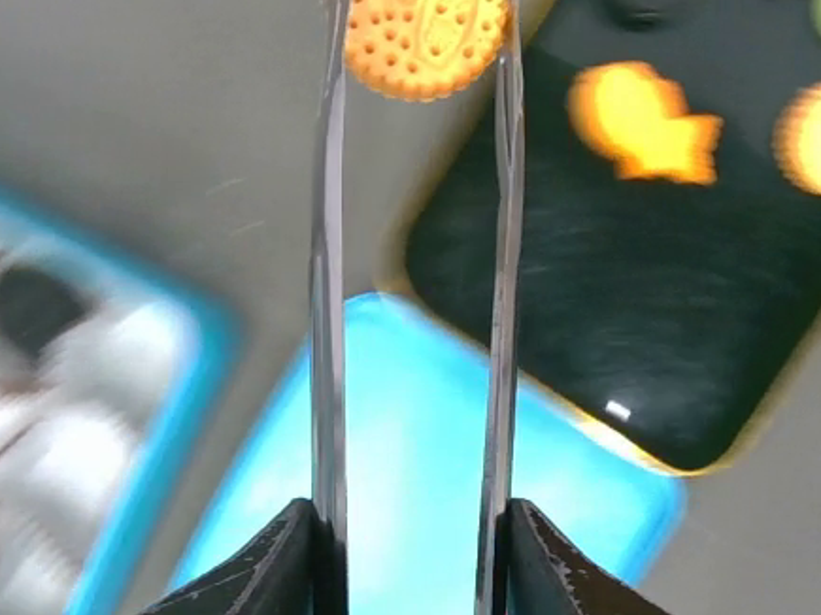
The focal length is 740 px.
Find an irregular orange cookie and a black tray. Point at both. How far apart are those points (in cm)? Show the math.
Irregular orange cookie: pixel (644, 119), depth ~ 31.9 cm
Black tray: pixel (659, 314), depth ~ 33.9 cm
Difference in the image plane ~ 8.3 cm
Depth difference = 33.9 - 31.9 = 2.0 cm
Distance = sqrt(difference in the image plane**2 + depth difference**2) = sqrt(8.3**2 + 2.0**2) = 8.5 cm
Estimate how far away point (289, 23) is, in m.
0.33
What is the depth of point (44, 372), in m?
0.32
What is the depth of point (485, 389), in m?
0.34
